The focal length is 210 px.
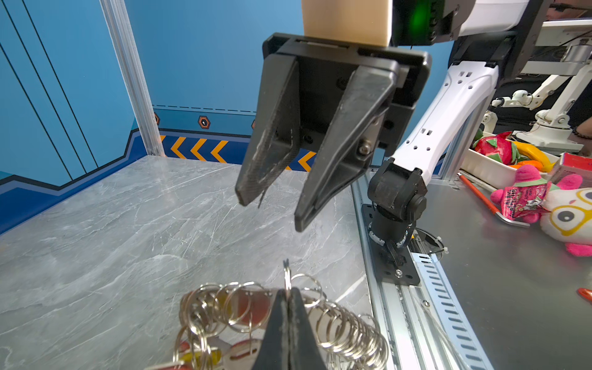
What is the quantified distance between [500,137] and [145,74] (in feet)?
3.809

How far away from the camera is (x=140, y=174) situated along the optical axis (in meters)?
0.624

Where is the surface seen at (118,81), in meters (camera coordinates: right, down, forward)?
(-0.536, -0.295, 0.651)

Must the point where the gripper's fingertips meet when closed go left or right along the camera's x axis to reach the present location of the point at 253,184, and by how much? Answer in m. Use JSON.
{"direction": "left", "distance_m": 0.017}

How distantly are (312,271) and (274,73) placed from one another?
32.0 cm

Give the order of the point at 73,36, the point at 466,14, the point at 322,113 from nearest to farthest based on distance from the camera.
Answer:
the point at 322,113
the point at 466,14
the point at 73,36

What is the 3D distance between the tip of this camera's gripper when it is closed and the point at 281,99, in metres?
0.094

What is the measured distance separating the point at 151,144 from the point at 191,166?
0.231m

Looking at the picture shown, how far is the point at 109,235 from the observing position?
0.416 metres

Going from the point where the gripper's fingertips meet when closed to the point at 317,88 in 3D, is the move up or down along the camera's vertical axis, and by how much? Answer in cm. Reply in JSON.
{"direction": "up", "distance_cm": 10.4}

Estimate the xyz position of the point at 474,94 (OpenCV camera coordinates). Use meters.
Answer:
(0.294, -0.128, 0.325)

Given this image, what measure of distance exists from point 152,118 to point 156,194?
354 millimetres

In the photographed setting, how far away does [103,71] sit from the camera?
60.6cm

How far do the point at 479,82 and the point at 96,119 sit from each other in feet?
2.962

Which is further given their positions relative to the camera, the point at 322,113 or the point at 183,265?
the point at 183,265

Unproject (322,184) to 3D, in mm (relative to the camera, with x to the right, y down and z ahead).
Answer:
(15, 1, 96)

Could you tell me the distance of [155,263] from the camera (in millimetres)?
365

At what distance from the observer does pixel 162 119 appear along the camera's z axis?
752 millimetres

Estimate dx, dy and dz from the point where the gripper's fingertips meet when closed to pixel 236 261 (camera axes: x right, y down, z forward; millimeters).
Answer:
(-93, 84, 277)

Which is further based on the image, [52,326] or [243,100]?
[243,100]

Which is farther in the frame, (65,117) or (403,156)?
(65,117)

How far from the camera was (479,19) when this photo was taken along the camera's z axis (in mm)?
241

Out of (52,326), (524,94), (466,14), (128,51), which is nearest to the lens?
(466,14)

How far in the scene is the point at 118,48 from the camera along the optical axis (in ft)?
2.067

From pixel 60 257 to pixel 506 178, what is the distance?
3.331 feet

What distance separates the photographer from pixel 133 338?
0.268 metres

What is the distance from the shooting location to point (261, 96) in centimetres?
11.3
